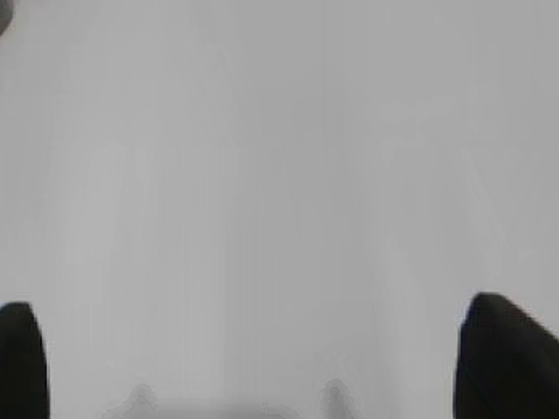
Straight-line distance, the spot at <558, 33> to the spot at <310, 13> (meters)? Best guess: 0.119 m.
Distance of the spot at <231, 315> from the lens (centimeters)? Its depth is about 29.8 cm.
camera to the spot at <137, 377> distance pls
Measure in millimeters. Its depth is about 285 mm.
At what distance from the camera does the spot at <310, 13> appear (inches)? The spot at <310, 13> sits about 15.4 in away.
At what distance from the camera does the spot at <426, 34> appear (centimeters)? It's about 38.1 cm away.
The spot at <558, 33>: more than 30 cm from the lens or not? yes
